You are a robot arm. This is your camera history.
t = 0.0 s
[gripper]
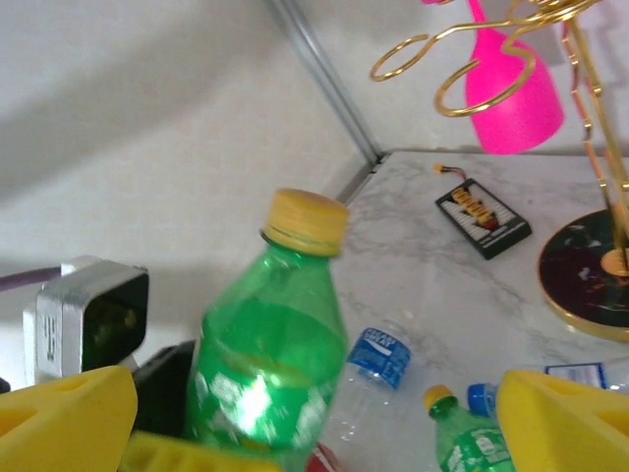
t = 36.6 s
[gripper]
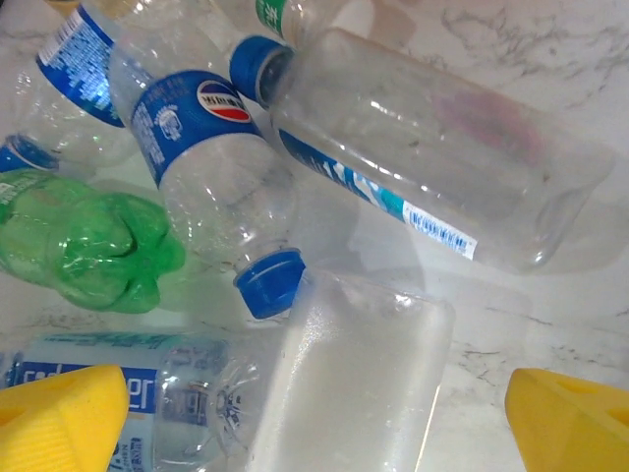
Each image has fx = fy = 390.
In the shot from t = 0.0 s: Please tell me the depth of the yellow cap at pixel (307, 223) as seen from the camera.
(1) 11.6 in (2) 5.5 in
2
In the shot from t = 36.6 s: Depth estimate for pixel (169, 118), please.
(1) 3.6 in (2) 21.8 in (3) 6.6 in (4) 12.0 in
3
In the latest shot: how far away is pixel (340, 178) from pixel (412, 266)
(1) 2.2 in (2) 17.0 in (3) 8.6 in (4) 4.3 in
1
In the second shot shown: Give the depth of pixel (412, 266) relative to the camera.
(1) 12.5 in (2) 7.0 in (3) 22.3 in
2
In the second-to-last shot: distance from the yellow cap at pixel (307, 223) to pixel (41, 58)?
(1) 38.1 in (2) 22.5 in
2
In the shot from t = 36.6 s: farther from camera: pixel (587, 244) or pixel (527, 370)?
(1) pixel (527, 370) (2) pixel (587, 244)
2
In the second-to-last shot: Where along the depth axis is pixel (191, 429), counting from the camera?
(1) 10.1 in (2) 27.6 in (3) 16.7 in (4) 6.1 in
4
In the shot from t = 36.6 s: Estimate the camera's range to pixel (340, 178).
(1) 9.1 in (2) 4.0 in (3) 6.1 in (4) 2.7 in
3
